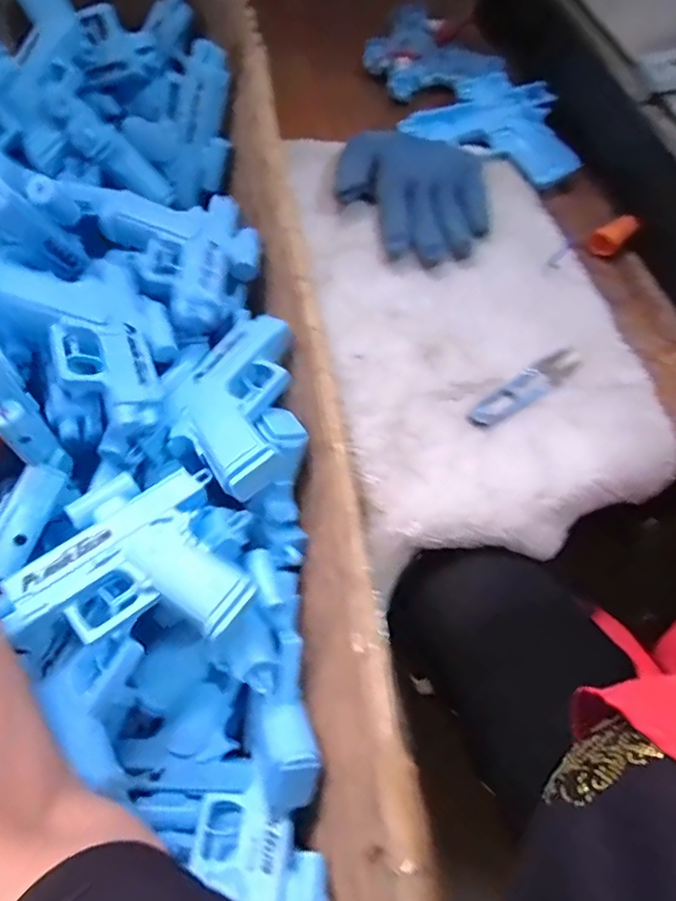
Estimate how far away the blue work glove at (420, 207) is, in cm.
47.7
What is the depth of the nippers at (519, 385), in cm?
41.7
